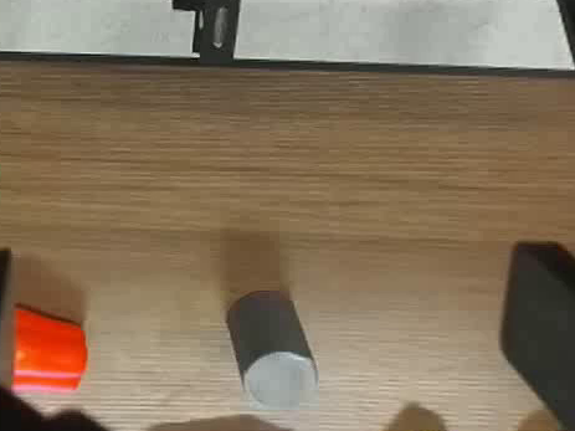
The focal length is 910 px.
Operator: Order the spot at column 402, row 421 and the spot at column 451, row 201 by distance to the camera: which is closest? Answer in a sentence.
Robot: The spot at column 451, row 201 is closest.
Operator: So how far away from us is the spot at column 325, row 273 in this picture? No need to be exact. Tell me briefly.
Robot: Approximately 605 mm.
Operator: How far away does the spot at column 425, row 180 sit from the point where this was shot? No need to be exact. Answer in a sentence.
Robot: The camera is 579 mm from the spot at column 425, row 180.
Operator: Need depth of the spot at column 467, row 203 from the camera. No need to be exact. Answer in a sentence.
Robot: The spot at column 467, row 203 sits about 592 mm away.
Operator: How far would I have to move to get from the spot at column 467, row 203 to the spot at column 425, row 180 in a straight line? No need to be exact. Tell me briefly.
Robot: Estimated: 32 mm.
